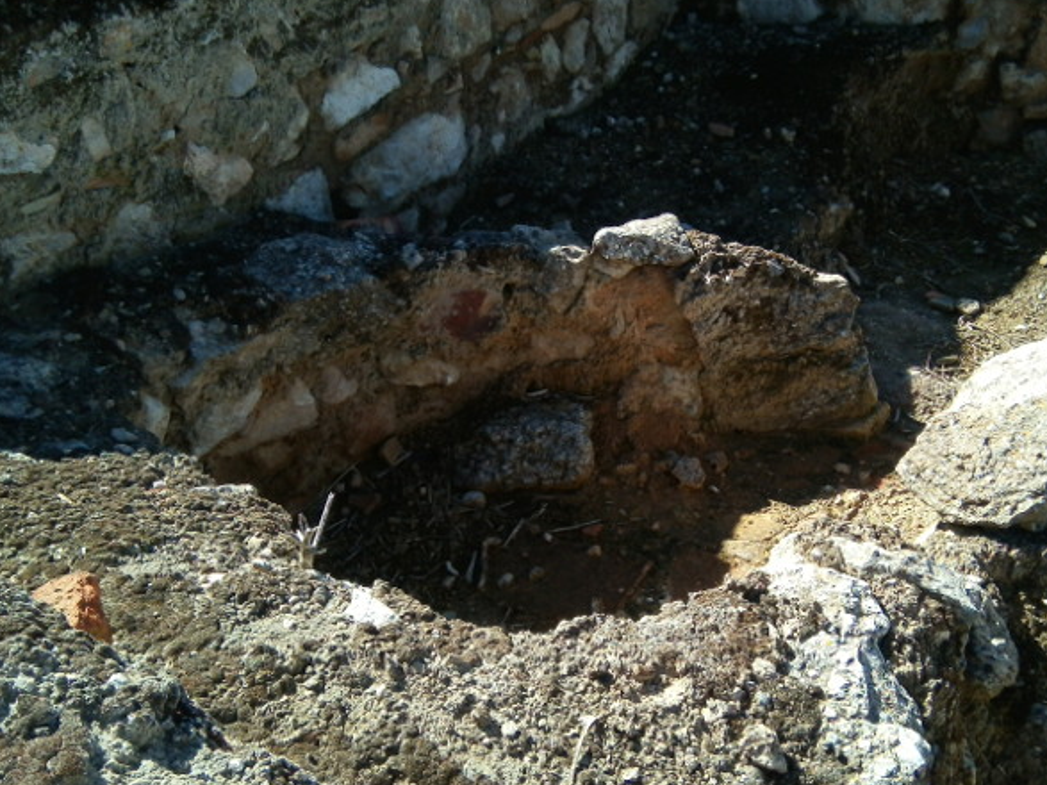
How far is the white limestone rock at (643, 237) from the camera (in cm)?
349.8
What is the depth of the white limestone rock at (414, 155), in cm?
389.8
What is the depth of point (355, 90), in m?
3.66
